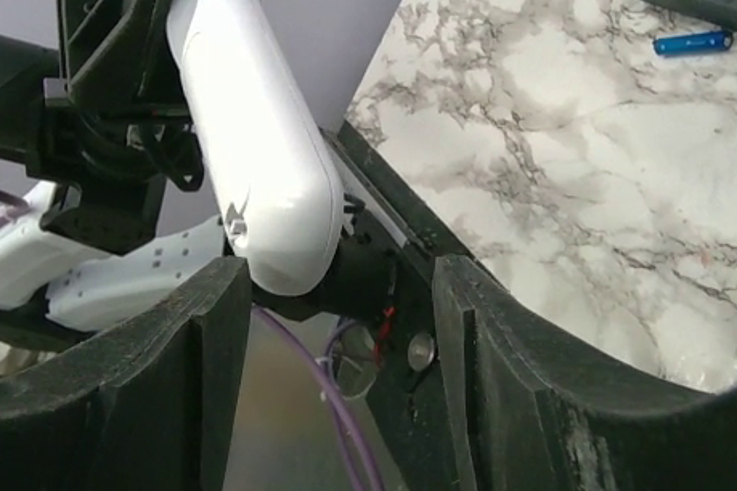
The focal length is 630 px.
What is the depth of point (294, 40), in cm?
72.5
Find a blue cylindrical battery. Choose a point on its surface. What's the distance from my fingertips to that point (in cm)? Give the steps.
Where the fingertips would meet: at (341, 273), depth ~ 14.9 cm
Blue cylindrical battery: at (692, 44), depth ~ 34.9 cm
Ahead = object depth - fingertip depth = 34.9 - 14.9 = 20.0 cm
Right of the fingertips ~ 18.8 cm
Down from the fingertips ~ -10.1 cm
Distance = sqrt(ahead**2 + right**2 + down**2) = sqrt(20.0**2 + 18.8**2 + (-10.1)**2) = 29.2 cm
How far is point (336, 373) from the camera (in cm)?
57.3
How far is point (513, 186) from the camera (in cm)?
45.3
